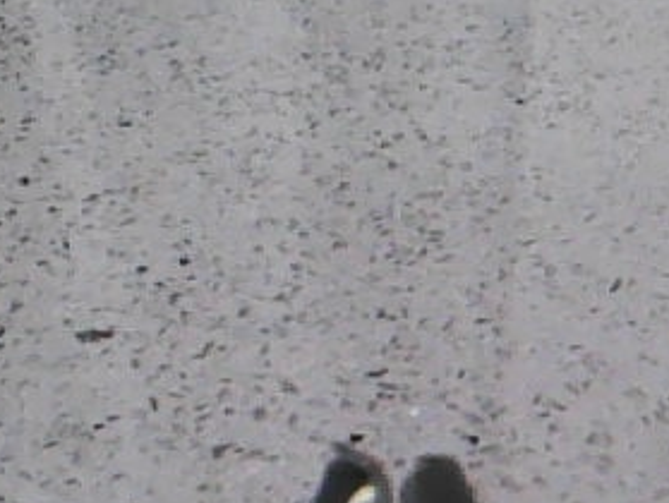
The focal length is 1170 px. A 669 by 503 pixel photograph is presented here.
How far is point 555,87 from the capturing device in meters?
0.25

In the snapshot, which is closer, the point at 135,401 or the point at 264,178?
the point at 135,401

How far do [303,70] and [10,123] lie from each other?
0.206 ft

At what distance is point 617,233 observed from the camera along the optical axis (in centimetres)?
21.0

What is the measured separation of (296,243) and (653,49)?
105 mm

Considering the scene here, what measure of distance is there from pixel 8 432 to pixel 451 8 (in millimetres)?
154

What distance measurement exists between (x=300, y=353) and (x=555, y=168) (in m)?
0.07

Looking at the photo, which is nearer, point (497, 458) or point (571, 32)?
point (497, 458)

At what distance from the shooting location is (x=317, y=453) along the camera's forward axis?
17.2 centimetres

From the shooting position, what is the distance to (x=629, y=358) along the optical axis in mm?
185

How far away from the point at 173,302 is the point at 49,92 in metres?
0.08

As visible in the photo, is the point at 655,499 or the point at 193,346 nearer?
the point at 655,499

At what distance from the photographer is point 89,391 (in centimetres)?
18.4

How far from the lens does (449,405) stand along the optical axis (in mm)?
178

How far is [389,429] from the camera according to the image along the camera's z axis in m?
0.17

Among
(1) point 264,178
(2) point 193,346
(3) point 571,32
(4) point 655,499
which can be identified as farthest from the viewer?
(3) point 571,32

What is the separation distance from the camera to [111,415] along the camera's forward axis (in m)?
0.18

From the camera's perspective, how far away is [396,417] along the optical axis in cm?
17.7

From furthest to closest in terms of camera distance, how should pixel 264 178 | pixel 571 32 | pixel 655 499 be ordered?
pixel 571 32 → pixel 264 178 → pixel 655 499

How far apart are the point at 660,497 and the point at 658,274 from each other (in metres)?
0.05

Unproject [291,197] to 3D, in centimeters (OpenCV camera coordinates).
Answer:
(-0.8, -1.0, 22.2)

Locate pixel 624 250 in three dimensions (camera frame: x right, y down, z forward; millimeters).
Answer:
(52, 0, 207)

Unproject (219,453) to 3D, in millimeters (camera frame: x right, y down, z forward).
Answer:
(-17, 29, 173)
